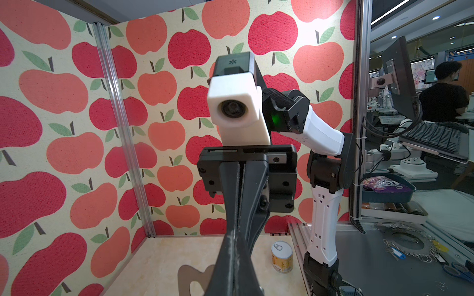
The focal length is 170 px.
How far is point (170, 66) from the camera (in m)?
0.724
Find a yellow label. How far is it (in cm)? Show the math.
Position in the image: (282, 257)
Endpoints: (272, 262), (292, 264)
Size in pixels = √((292 − 272)² + (264 − 262)²) = 20 px
True size ≈ 7.0 cm
Distance from the camera = focal length × true size / size in pixels = 170 × 7.0 / 20 = 59.5 cm
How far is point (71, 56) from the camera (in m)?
0.620
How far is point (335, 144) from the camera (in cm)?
34.9
